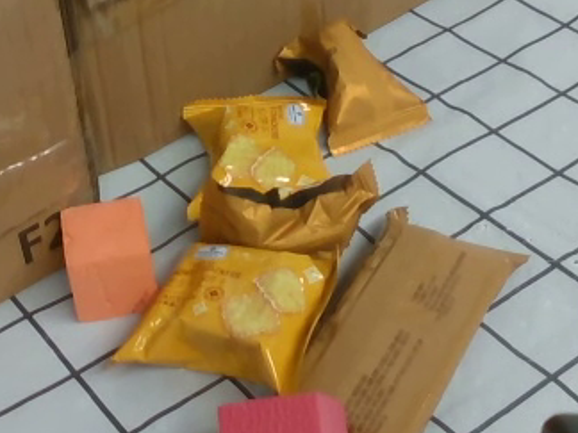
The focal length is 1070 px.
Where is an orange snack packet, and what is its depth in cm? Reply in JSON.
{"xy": [373, 109], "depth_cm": 53.4}
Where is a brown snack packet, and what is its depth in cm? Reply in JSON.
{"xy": [386, 353], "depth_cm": 41.7}
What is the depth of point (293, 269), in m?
0.44
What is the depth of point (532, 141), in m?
0.53
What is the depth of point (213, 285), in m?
0.44
